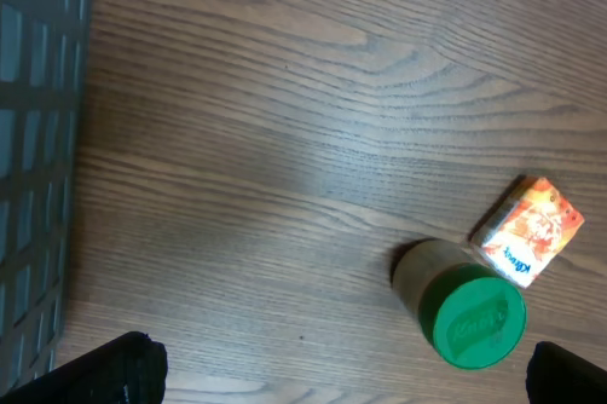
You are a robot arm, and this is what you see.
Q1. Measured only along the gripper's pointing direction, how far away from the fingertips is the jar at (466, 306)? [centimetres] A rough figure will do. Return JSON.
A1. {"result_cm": 13}

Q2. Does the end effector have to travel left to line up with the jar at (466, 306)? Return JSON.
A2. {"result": false}

